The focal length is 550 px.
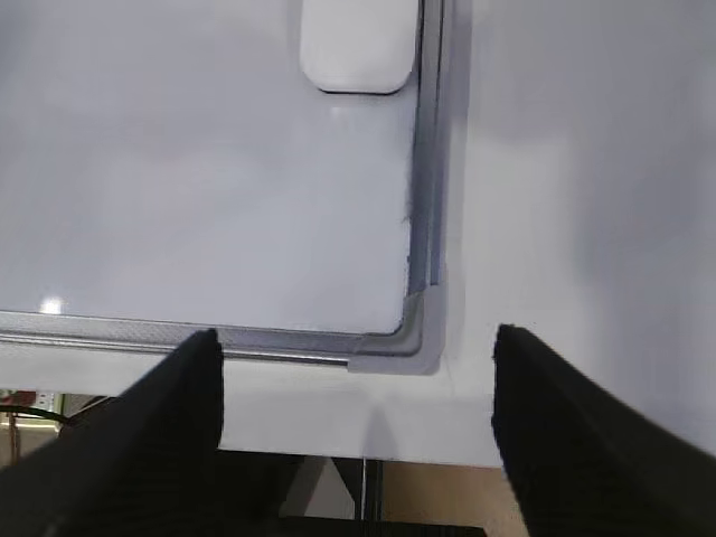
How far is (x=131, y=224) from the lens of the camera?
319mm

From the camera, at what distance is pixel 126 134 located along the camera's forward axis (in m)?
0.33

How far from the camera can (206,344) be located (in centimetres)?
10.9

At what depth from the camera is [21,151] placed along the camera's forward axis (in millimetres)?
330

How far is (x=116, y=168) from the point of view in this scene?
32.4cm

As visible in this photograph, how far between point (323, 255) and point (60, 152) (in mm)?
169

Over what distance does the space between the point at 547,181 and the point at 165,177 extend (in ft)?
0.73

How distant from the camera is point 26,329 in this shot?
309 mm

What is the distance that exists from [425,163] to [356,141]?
0.04 meters

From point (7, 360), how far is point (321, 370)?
0.18 m

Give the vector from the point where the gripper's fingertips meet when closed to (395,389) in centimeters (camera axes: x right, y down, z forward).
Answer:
(2.1, 5.3, 18.4)

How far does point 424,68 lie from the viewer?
1.040 feet

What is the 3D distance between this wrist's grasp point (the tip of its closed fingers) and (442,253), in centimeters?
19.4

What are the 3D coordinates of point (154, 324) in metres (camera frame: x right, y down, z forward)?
(-0.114, 0.043, 0.307)

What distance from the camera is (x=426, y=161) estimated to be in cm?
31.3

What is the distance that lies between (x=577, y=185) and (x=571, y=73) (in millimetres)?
67

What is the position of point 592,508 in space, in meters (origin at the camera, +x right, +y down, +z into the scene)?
(0.033, 0.037, 0.078)

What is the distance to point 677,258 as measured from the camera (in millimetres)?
304

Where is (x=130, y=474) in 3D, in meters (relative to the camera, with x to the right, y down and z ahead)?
(-0.032, 0.031, 0.076)

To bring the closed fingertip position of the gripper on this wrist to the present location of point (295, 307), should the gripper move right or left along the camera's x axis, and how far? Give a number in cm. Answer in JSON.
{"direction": "left", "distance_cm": 3.5}

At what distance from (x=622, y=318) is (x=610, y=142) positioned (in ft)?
0.33

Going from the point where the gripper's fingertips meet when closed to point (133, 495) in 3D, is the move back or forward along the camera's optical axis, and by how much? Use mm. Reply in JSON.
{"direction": "back", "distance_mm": 43}
